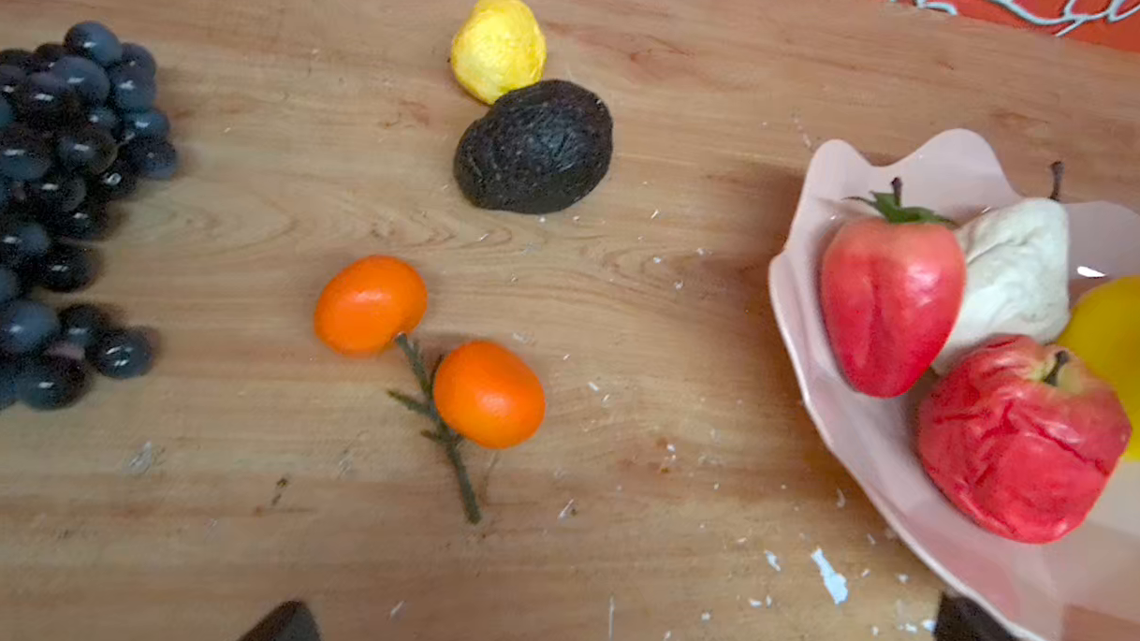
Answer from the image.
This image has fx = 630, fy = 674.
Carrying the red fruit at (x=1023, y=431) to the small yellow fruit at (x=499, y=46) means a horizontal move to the left in the frame.
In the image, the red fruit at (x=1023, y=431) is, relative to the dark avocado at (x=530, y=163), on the right.
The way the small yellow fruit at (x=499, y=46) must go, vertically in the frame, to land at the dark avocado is down.
